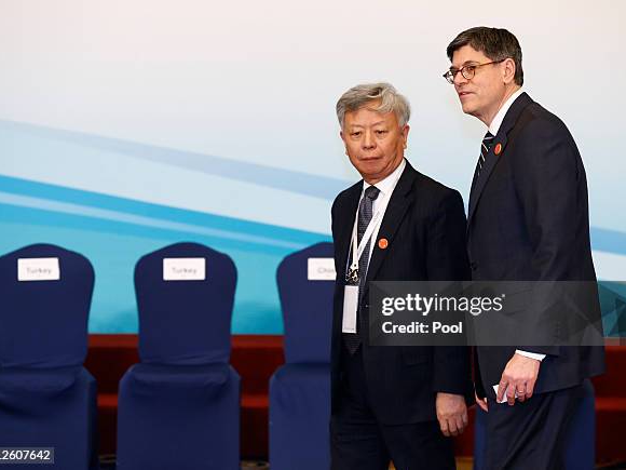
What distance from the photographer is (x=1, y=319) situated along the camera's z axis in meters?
7.88

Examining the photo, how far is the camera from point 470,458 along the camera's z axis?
8142 millimetres

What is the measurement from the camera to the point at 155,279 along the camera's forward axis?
310 inches

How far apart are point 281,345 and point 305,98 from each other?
1.54m

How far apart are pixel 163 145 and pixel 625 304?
2.72m

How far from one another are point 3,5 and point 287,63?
1712 mm

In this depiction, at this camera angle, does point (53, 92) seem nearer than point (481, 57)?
No

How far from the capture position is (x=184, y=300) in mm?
7792

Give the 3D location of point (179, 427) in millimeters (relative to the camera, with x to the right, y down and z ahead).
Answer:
(-556, 802, 7101)

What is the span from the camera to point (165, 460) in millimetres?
7112

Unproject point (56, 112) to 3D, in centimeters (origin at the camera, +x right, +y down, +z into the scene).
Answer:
(-147, -70, 972)

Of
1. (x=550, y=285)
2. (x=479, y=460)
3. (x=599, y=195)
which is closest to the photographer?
(x=550, y=285)

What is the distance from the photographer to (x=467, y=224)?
4313 mm

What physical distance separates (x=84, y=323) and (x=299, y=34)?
8.37 feet

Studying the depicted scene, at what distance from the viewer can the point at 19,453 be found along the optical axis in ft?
23.5

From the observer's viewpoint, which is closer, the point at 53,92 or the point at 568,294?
the point at 568,294

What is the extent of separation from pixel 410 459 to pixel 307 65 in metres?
5.42

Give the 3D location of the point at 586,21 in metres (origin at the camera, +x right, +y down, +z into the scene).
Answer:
(1.51, -1.18, 9.39)

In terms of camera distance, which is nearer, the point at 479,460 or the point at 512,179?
the point at 512,179

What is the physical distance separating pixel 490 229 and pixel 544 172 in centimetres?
27

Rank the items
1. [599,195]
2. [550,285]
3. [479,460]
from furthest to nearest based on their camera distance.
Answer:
[599,195] > [479,460] > [550,285]

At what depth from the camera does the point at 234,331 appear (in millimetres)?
9585

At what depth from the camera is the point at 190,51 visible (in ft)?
31.6
